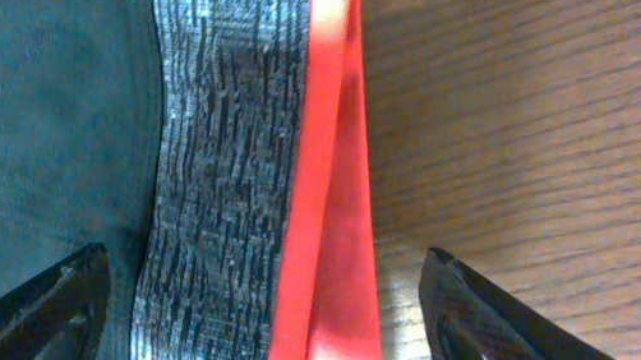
Using the gripper's own axes, the move from the fingertips to the black garment @ <12, 65> is 0.08 metres to the left, 0.04 metres up and 0.05 metres forward.
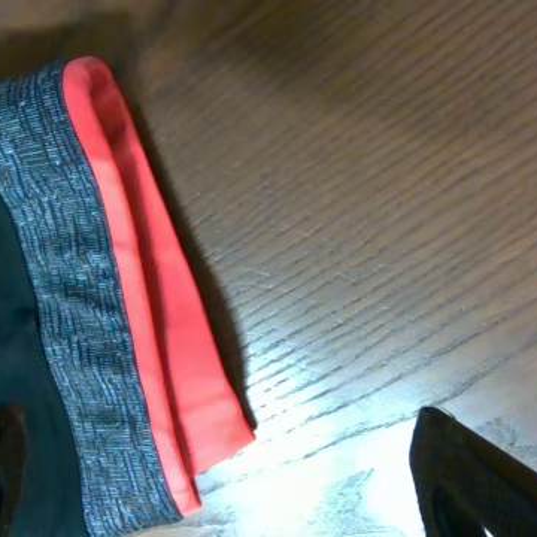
Using the gripper's own axes, the move from the fingertips to the grey waistband is 0.07 metres to the left, 0.05 metres up and 0.09 metres forward.
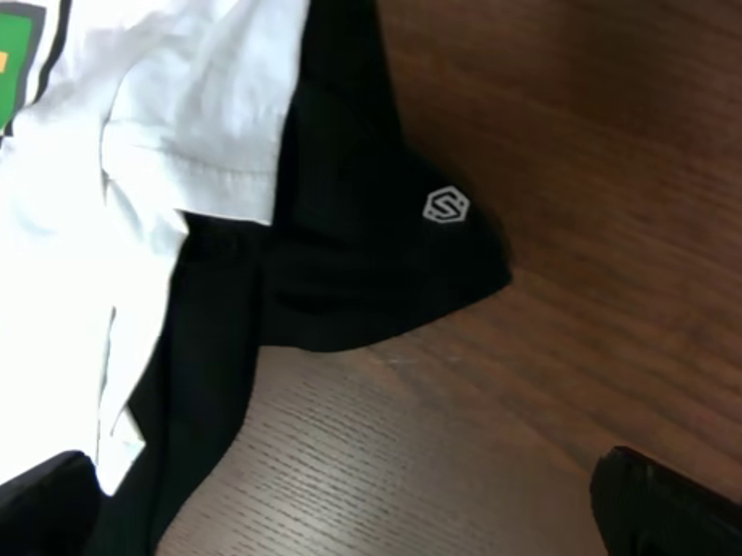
Using the gripper's own axes, the move from the fingertips to the small white logo is 0.04 metres to the right, 0.01 metres up and 0.14 metres forward.
